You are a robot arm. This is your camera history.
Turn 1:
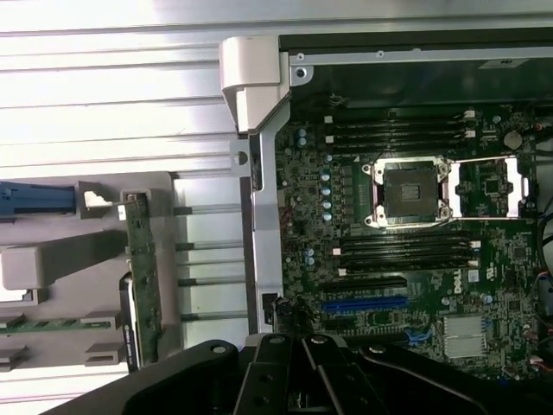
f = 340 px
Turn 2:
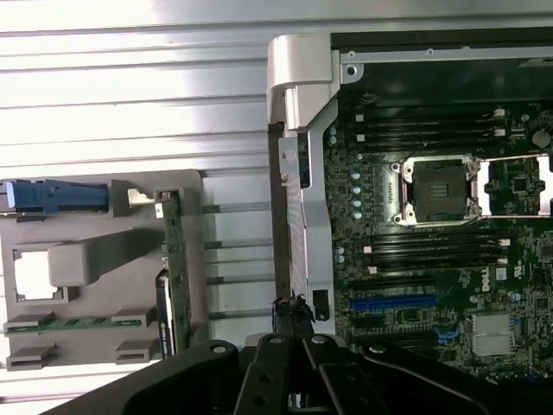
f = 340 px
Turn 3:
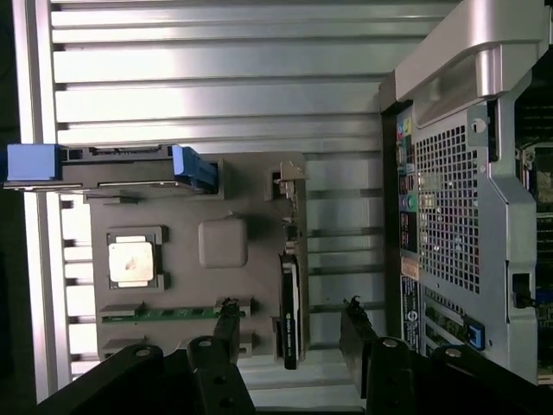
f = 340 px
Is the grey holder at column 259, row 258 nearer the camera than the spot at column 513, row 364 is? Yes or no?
No.

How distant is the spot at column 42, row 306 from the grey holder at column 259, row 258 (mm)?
229 millimeters.

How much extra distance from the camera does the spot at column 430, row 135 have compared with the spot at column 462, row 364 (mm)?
179 millimeters.

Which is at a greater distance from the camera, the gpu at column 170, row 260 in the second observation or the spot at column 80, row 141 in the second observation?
The spot at column 80, row 141 in the second observation.

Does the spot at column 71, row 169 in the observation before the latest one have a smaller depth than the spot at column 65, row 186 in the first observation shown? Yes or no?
No.

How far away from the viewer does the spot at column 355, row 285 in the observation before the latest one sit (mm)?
363 millimeters.

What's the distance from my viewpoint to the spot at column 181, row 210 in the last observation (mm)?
341 millimeters.

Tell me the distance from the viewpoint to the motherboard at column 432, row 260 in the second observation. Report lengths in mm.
363 millimeters.

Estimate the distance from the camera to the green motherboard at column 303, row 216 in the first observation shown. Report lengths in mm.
360 millimeters.

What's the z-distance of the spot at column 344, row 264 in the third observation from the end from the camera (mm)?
358 millimeters.

